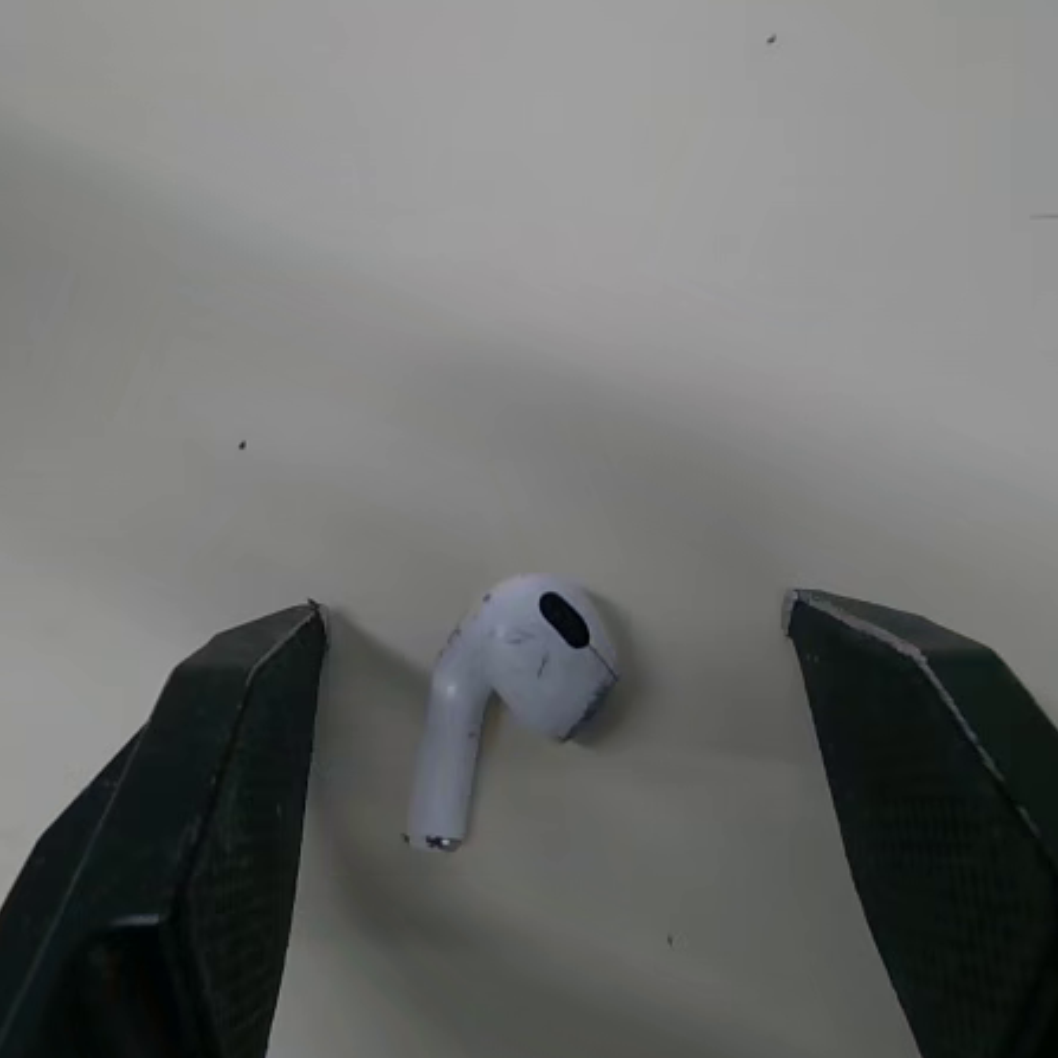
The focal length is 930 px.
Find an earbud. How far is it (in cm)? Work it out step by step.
Location: (517, 675)
Edges: (415, 774), (592, 603)
Size in the image = sqrt((592 - 415)^2 + (774 - 603)^2) = 246 px
Actual size ≈ 2.8 cm
Depth = focal length * actual size / size in the image = 930 * 2.8 / 246 = 10.6 cm
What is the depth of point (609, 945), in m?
0.102
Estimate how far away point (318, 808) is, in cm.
10.6
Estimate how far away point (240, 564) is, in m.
0.113
